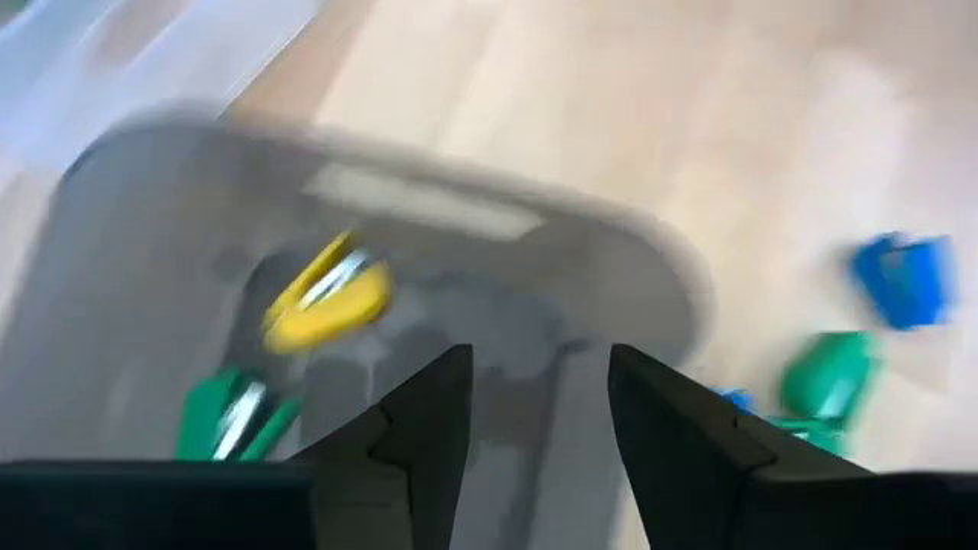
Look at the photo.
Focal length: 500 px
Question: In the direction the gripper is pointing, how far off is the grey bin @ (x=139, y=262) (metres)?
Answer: 0.070 metres

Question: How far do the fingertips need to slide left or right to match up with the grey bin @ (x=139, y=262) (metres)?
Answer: 0.137 metres left

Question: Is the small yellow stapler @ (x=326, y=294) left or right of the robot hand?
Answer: left

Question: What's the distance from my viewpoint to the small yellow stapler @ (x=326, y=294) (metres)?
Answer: 0.174 metres

